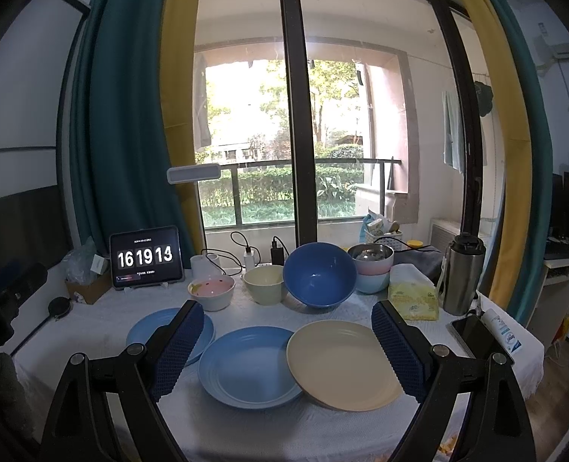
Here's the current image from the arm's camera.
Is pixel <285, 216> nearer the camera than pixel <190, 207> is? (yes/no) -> no
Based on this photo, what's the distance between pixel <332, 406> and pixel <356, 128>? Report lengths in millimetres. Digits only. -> 2384
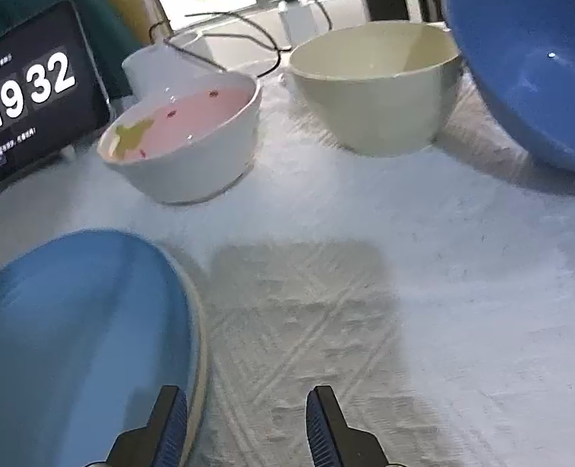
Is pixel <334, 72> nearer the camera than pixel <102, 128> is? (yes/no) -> yes
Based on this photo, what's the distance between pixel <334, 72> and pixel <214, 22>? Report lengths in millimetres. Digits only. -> 1783
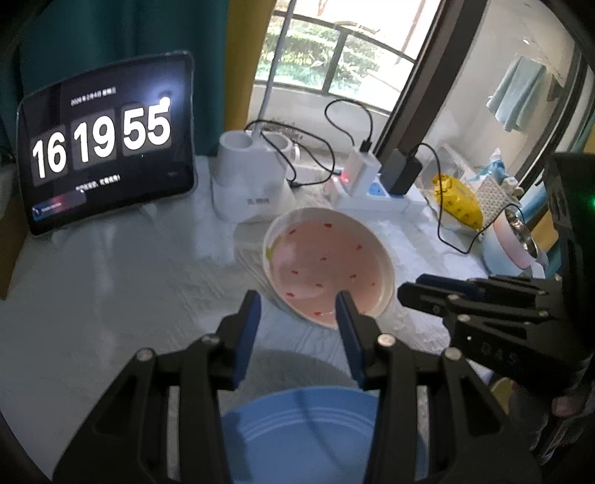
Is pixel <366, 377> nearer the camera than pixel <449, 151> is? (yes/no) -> yes
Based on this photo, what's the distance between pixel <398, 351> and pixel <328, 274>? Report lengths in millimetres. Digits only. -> 169
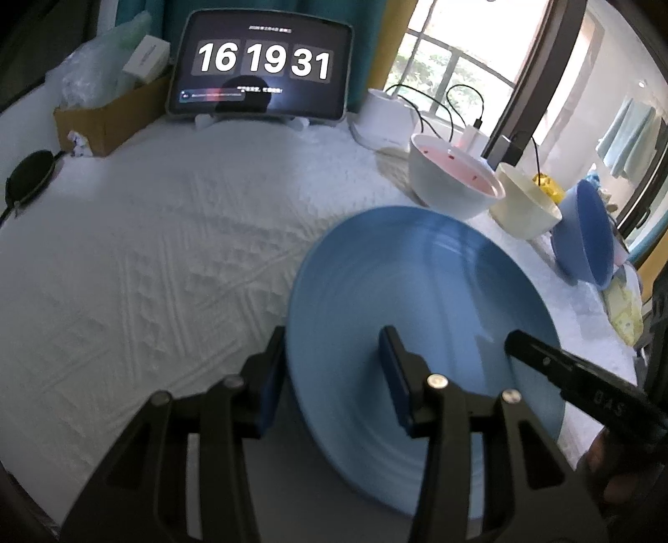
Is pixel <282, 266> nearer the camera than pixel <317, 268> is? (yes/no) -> no
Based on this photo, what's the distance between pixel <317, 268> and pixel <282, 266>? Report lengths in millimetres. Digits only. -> 46
